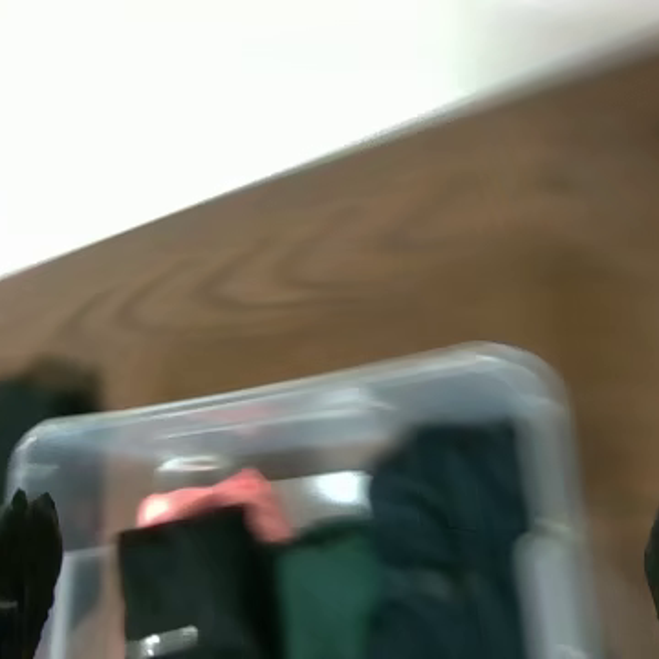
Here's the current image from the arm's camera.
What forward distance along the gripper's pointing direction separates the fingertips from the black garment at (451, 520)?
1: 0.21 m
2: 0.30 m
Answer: 1
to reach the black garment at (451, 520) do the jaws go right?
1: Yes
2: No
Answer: 1
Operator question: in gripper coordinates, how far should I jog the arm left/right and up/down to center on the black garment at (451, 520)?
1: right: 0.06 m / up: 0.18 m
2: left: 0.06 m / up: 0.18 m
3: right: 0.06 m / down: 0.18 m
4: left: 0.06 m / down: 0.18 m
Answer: 3
